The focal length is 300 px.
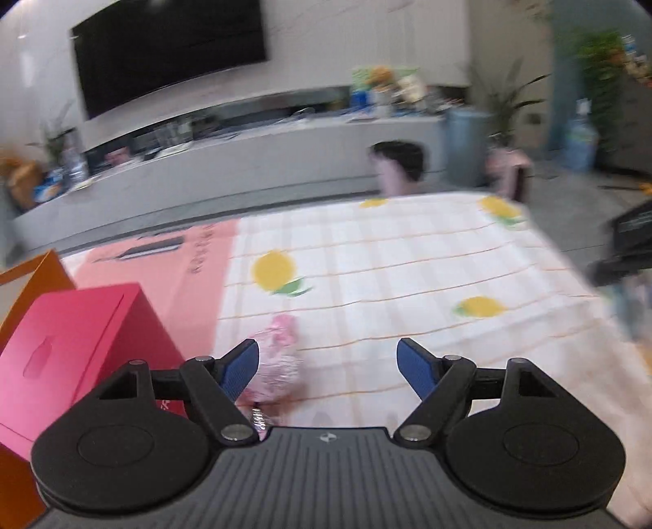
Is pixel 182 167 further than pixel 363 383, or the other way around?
pixel 182 167

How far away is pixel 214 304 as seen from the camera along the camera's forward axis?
31.6cm

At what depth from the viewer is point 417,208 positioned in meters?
0.441

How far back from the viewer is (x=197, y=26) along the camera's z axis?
1.102 metres

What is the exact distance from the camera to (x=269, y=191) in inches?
61.90

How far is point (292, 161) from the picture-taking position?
1541 millimetres

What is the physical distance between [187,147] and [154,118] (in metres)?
0.387

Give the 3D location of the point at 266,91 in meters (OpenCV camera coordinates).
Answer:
(-0.353, -1.037, 1.502)

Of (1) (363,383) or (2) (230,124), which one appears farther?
(2) (230,124)

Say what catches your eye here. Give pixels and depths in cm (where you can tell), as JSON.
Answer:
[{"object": "orange box", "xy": [29, 281]}, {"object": "red box", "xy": [69, 350]}, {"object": "pink mat", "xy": [163, 265], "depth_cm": 37.9}]

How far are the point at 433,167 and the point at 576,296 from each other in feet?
5.023

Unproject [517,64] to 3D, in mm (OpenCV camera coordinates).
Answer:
(1277, -1393, 1380)

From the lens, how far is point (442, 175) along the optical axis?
1568mm

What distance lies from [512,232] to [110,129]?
216.1 centimetres

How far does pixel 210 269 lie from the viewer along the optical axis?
14.28 inches

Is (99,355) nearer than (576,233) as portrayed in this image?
Yes

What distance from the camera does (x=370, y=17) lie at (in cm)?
126.4

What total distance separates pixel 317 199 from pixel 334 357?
4.176 ft
